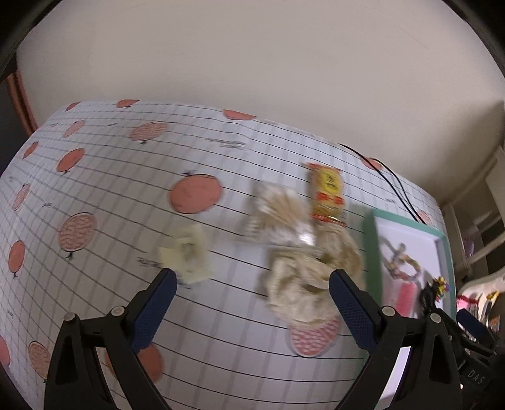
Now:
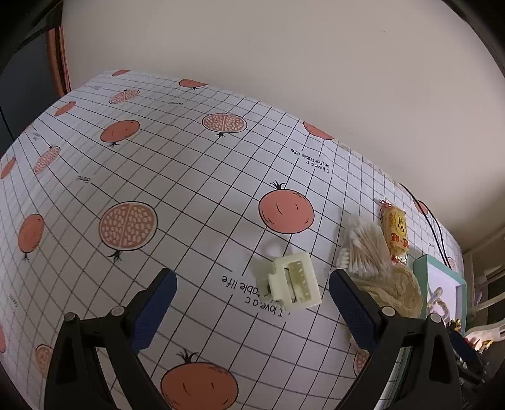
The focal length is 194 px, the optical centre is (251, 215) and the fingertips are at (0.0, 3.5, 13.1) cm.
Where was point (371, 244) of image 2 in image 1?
[283, 207]
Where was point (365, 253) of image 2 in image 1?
[275, 217]
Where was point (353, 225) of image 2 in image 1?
[260, 191]
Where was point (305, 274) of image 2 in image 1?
[197, 246]
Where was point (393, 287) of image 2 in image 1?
[321, 250]
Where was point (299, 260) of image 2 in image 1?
[188, 232]
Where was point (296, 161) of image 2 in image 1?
[210, 147]
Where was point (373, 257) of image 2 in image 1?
[287, 220]
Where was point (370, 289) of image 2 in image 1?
[288, 256]
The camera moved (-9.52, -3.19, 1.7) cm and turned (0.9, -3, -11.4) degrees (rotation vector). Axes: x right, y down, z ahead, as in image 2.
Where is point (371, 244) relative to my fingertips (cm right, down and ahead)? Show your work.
Match in image 1: (283, 207)
Lens distortion: too large to triangulate
Depth by eye ≈ 19.6 cm
Right of the camera ≈ 14.2 cm
Down from the camera ≈ 3.4 cm
Offset = (right, down, depth) - fingertips = (14.2, 3.4, 19.6) - (0.0, 3.5, 13.1) = (14.2, -0.1, 6.5) cm
Is that point where the fingertips would close? no
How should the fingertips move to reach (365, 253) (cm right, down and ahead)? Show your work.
Match in image 1: (275, 217)
Lens distortion: too large to triangulate
Depth by eye ≈ 19.2 cm
Right of the camera ≈ 13.0 cm
Down from the camera ≈ 4.3 cm
Offset = (right, down, depth) - fingertips = (13.0, 4.3, 19.2) - (0.0, 3.5, 13.1) = (13.0, 0.8, 6.1) cm
Is that point where the fingertips would close? no
